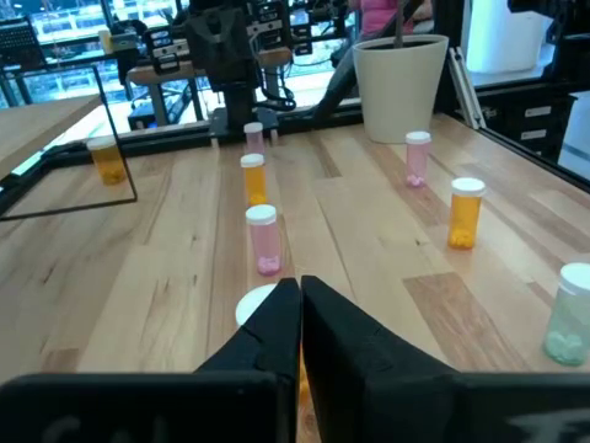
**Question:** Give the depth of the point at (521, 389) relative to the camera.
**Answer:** It's roughly 37 millimeters from the lens.

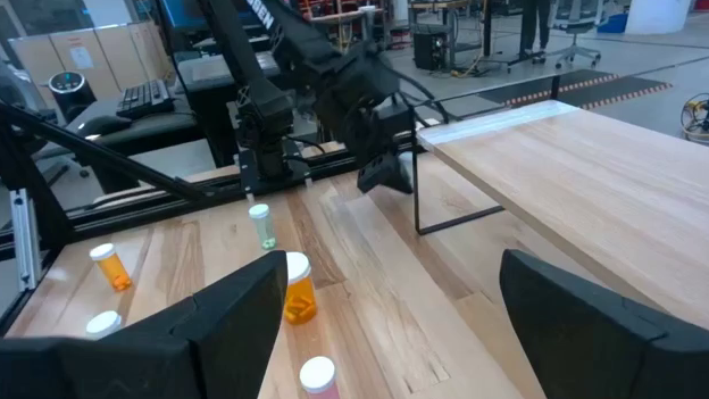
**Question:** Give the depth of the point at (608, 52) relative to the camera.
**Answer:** It's roughly 4345 millimeters from the lens.

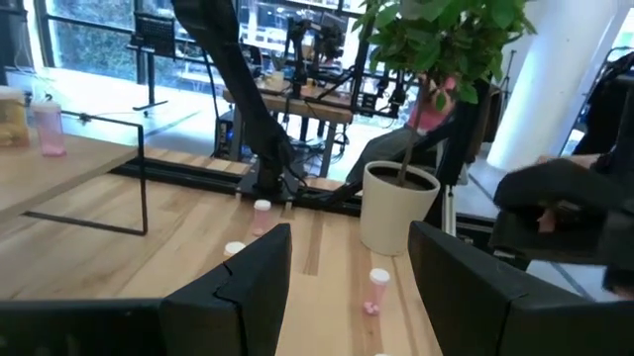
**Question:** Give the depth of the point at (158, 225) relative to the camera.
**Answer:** It's roughly 539 millimeters from the lens.

